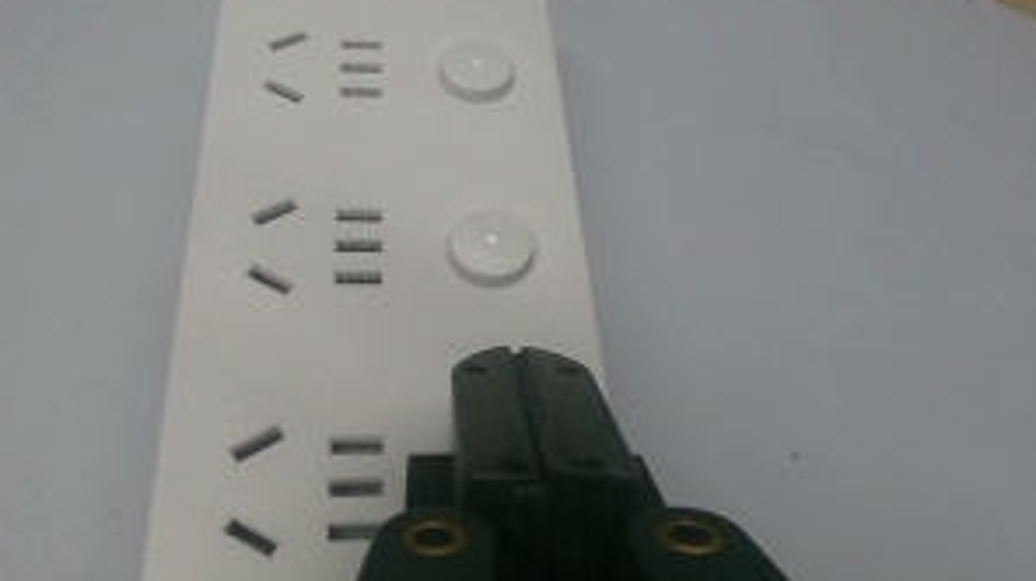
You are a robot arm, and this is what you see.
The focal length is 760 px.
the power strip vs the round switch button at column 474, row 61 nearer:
The power strip
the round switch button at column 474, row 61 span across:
14 mm
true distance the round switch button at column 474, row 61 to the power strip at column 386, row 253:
48 mm
